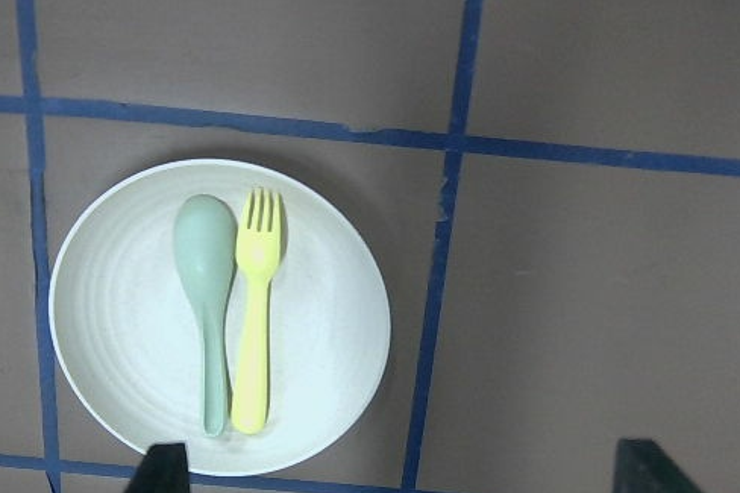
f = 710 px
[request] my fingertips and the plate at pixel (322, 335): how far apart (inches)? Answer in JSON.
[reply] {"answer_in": 11}
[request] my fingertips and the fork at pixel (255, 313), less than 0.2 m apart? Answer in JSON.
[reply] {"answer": false}
